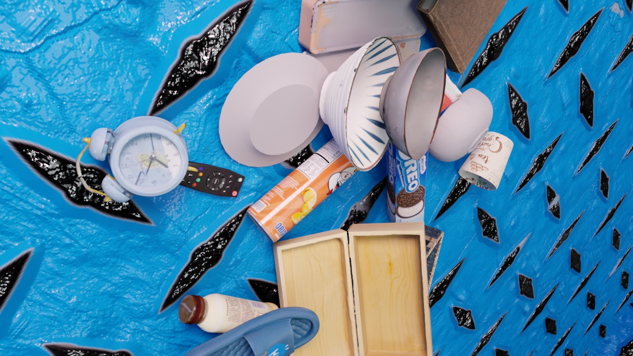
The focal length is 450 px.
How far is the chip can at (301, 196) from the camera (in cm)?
67.6
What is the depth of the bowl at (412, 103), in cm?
60.3
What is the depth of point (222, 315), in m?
0.664
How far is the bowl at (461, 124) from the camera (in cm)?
78.6
